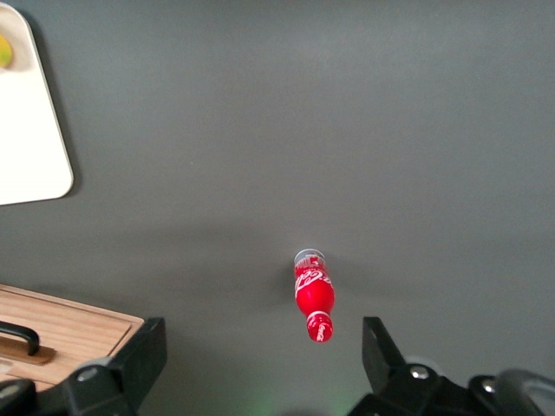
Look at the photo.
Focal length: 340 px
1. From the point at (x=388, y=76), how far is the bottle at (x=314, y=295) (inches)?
~12.7 in.
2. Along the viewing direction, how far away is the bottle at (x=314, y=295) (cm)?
~41.3 cm.
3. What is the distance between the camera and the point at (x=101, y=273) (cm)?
~54.5 cm.
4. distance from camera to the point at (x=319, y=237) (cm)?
~53.5 cm.
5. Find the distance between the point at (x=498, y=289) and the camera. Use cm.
~56.2 cm.
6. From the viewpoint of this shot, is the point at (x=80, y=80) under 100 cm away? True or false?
True.
